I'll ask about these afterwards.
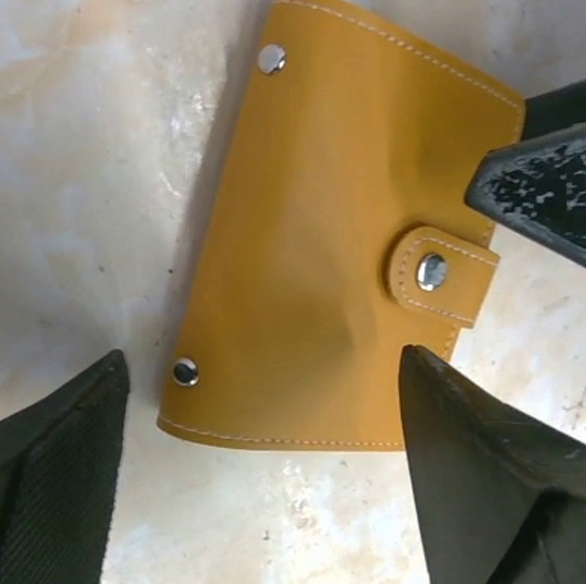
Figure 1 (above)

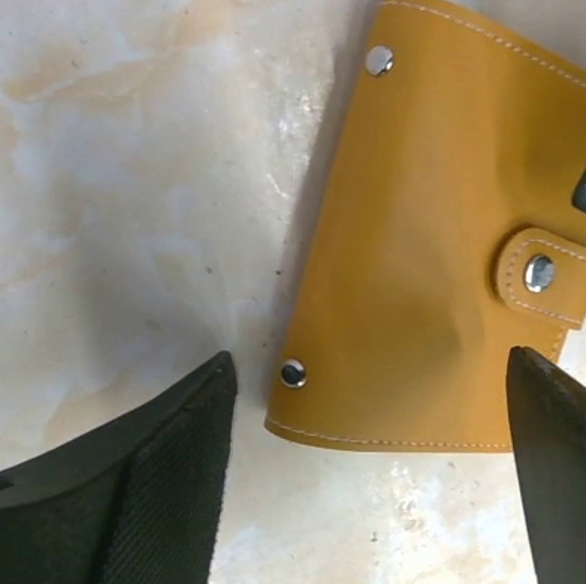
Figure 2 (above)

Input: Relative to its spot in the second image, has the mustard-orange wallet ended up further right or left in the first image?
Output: left
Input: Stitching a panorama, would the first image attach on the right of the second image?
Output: yes
